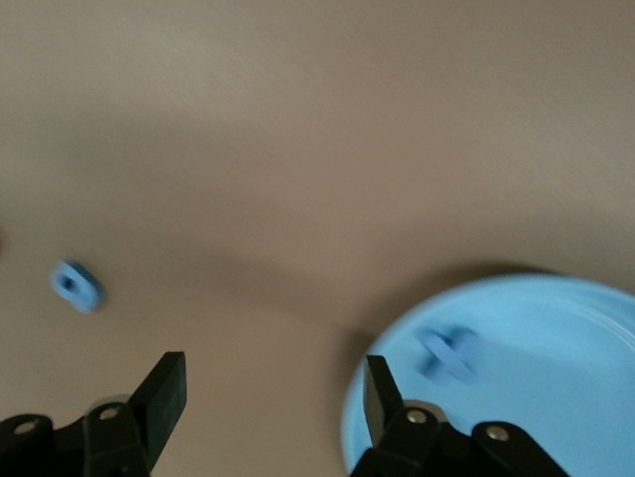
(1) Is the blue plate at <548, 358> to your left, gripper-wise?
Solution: No.
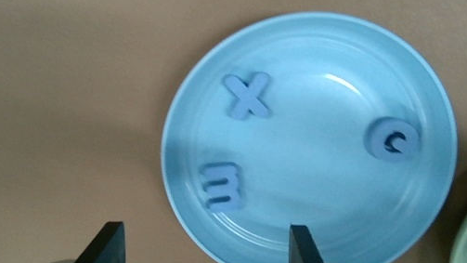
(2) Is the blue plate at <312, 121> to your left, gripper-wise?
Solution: No.
